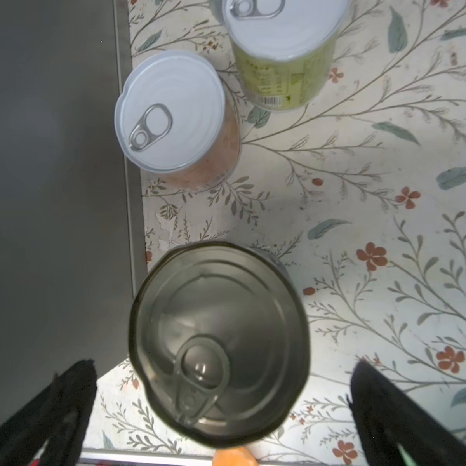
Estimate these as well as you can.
gripper advance to level with the green-labelled can @ (283, 40) - 123 mm.
wrist frame vert delta from the gripper axis to the green-labelled can @ (283, 40) - 111 mm up.
up-down alignment to the pink-labelled can @ (174, 113), tool frame - 73 mm up.
required lateral move for the green-labelled can @ (283, 40) - Right.
TCP to the pink-labelled can @ (174, 113) along tool axis - 118 mm.
lateral correction for the pink-labelled can @ (174, 113) - Left.
